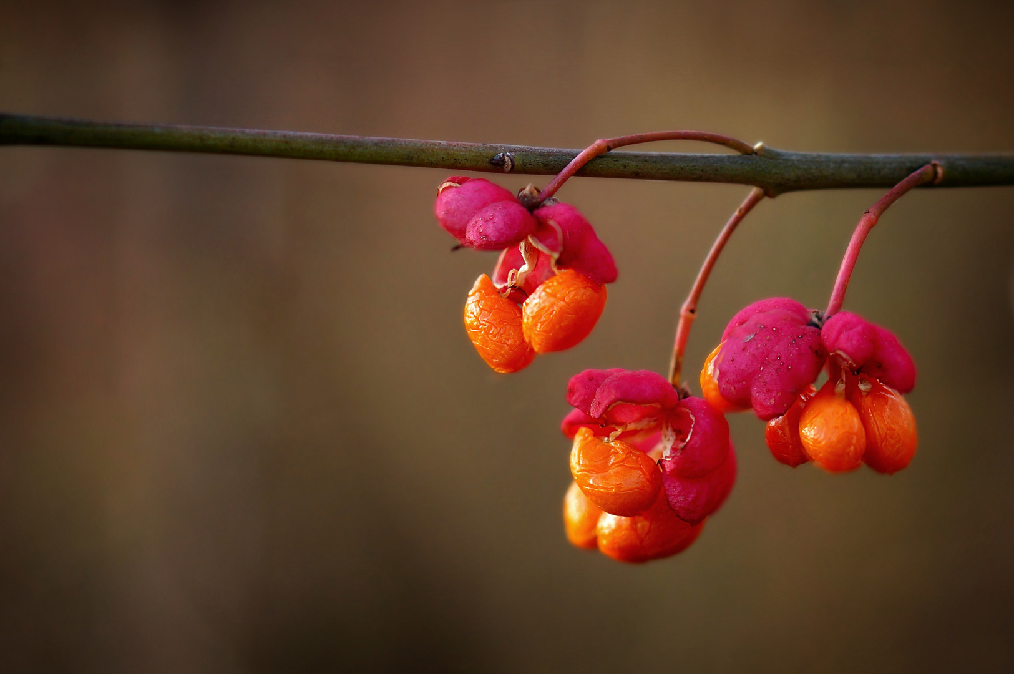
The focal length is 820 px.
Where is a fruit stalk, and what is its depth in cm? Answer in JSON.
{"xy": [635, 141], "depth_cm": 5.4}
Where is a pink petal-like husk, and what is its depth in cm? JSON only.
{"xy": [769, 357], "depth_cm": 5.4}
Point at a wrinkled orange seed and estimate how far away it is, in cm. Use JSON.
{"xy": [646, 534], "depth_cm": 6.1}
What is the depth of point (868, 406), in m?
0.055
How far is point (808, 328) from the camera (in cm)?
5.5
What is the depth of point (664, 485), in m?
0.058
